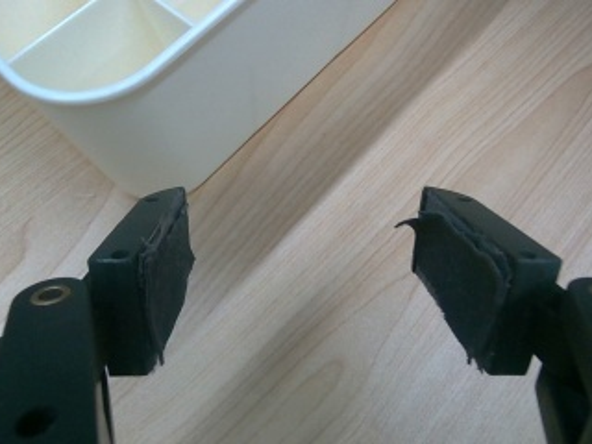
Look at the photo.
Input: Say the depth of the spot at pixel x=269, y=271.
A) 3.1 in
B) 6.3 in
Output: B
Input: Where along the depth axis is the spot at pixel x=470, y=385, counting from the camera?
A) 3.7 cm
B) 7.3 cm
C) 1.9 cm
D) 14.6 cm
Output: D
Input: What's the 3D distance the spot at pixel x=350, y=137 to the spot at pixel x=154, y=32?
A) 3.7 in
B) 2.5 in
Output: A
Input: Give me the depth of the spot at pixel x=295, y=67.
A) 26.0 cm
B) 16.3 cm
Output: B
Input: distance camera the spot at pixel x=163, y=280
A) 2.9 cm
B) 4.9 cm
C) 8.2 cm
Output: C
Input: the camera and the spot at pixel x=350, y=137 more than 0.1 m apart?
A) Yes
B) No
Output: A
